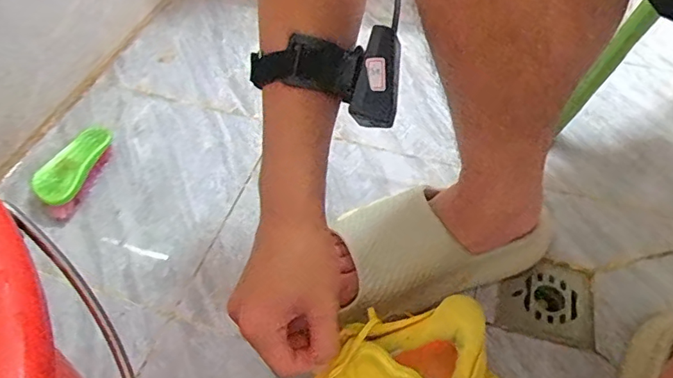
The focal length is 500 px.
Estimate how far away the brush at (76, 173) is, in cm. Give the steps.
Opposite edges: (109, 129), (50, 215)
True span across the view ≈ 13.2 cm
Span in pixels = √((109 - 50)² + (215 - 129)²) = 104 px
Depth = focal length × true span / span in pixels = 500 × 13.2 / 104 = 63.5 cm
